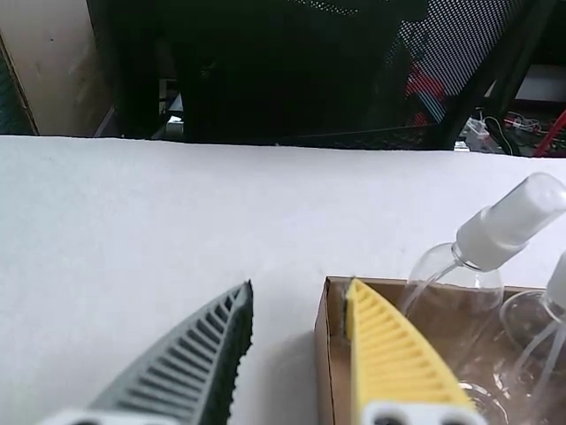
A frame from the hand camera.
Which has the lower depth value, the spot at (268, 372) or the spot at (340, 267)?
The spot at (268, 372) sits closer.
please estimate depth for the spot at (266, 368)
9.3 inches, roughly.
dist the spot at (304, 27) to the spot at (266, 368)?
Around 16.0 inches.
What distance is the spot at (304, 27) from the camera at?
Its depth is about 19.4 inches.
